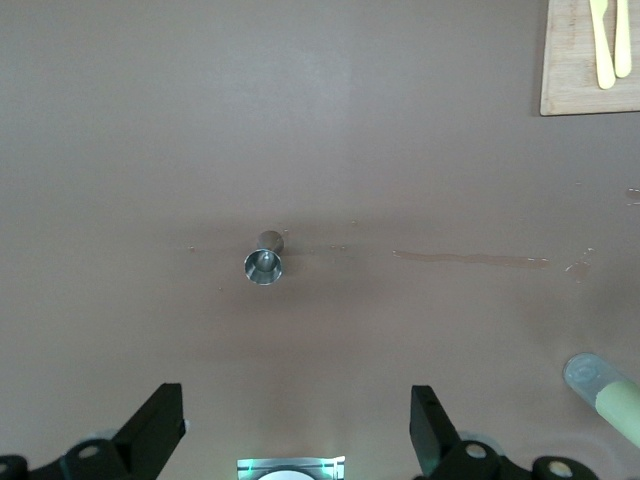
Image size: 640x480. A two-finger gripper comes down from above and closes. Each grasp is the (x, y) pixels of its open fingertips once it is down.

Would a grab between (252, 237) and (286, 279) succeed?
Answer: Yes

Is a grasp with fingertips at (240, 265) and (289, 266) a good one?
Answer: Yes

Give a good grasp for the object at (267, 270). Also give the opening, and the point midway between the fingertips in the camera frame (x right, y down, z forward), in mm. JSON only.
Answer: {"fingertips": [[242, 253], [288, 267]], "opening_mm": 75, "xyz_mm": [-90, 25, 601]}

